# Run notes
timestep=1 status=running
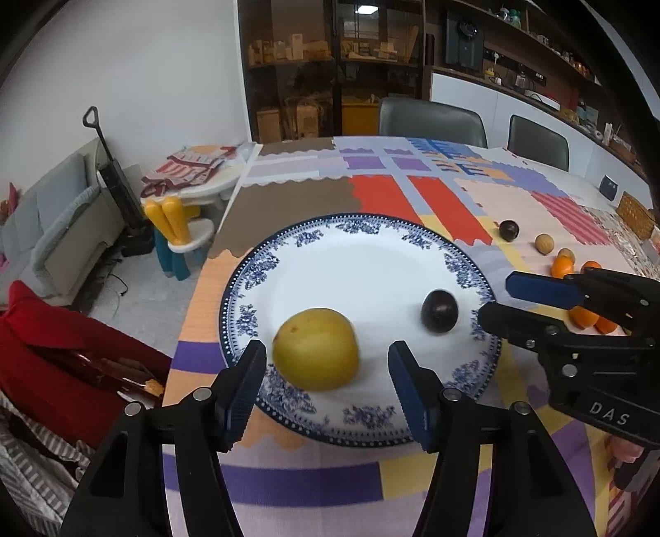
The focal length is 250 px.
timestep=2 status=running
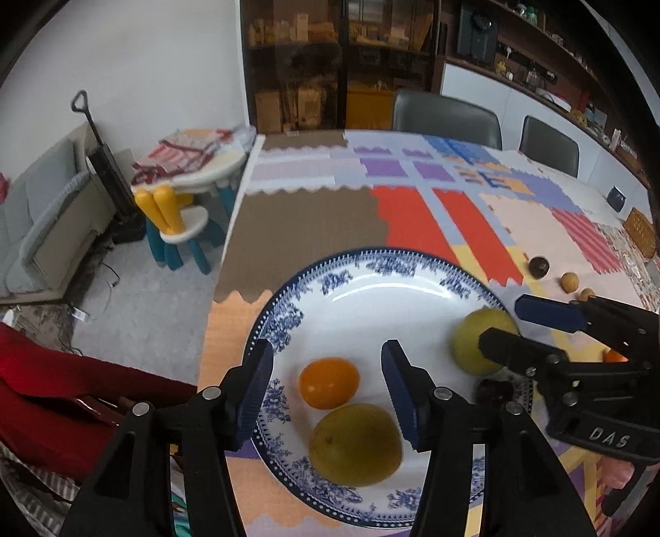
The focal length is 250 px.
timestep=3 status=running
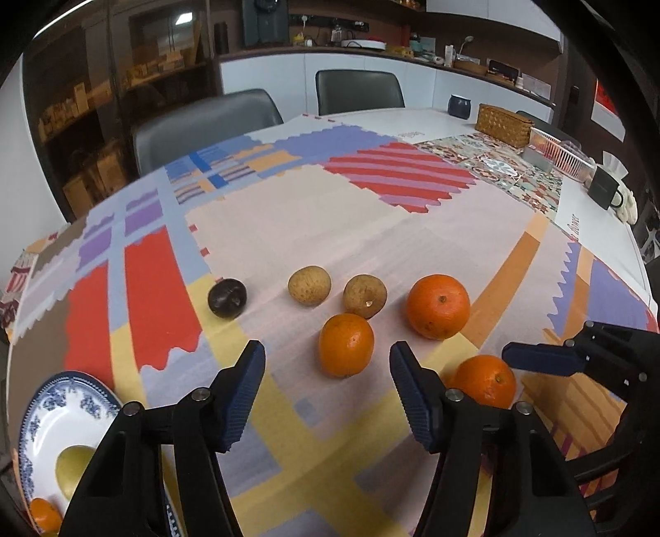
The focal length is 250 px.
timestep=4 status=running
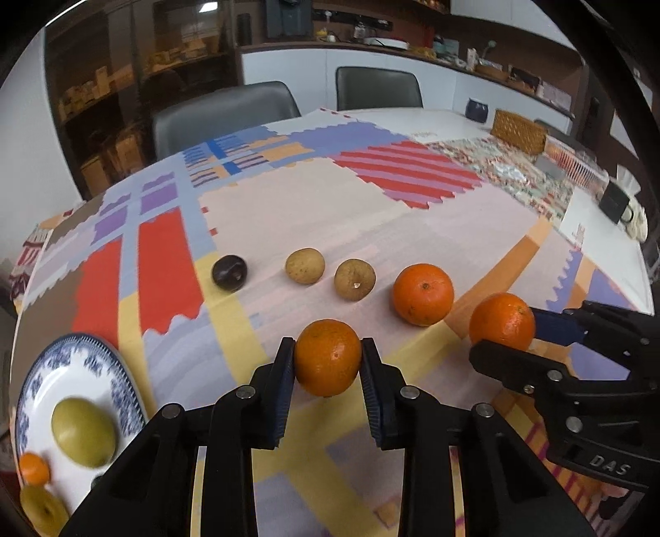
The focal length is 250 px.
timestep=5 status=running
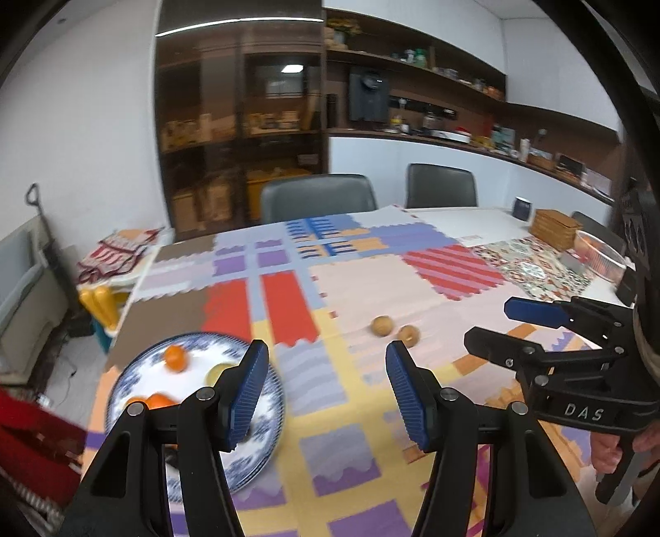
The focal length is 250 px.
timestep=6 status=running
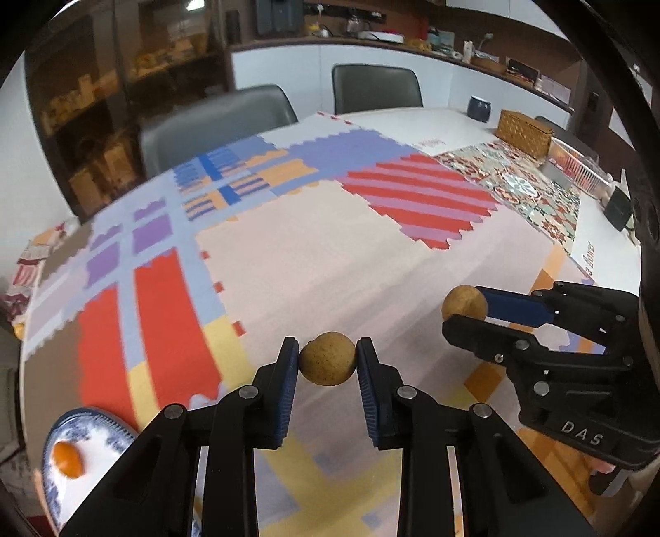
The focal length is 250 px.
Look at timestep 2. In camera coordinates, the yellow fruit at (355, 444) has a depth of 9.6 centimeters.
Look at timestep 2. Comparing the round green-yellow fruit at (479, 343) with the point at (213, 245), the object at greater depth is the point at (213, 245).
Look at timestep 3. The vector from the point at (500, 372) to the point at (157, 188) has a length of 47.1 centimeters.
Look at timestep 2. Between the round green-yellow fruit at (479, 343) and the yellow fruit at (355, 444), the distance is 9.0 centimeters.
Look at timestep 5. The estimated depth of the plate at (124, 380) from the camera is 22.0 centimeters.
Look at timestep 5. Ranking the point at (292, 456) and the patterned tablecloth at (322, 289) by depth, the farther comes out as the patterned tablecloth at (322, 289).
